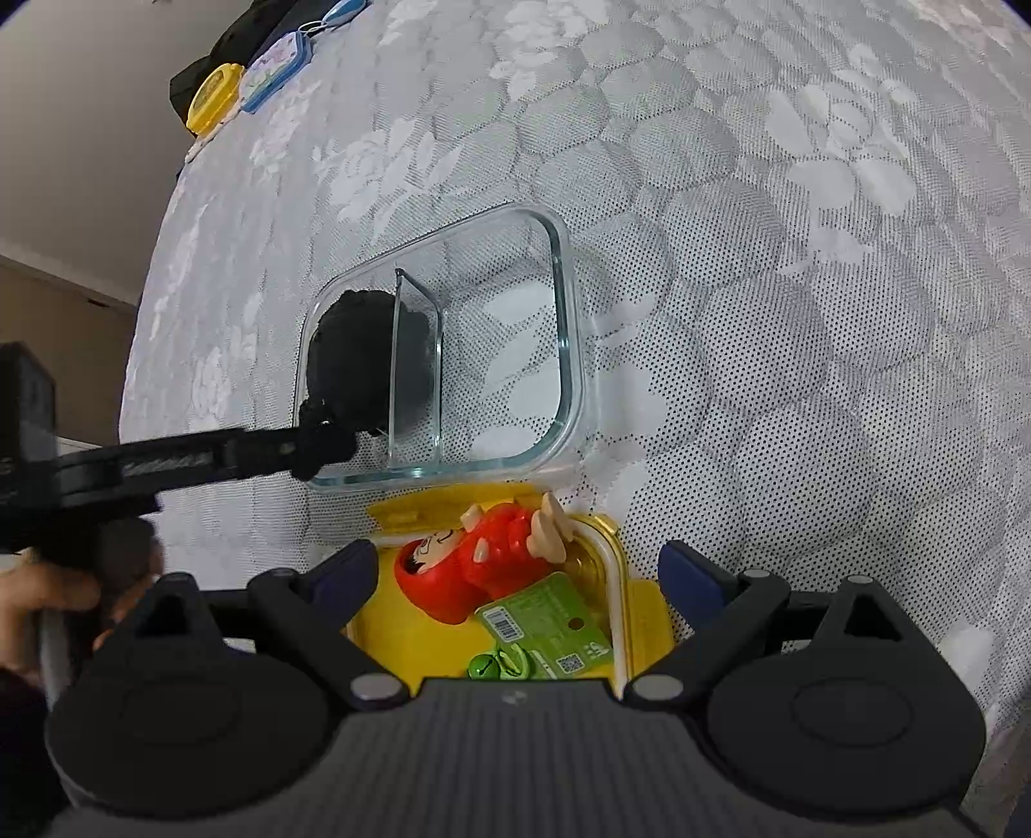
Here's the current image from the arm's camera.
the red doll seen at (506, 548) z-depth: 0.21 metres
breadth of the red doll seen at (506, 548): 0.04 metres
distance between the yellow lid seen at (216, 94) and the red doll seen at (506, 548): 0.96 metres
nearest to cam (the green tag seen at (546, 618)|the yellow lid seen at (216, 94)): the green tag
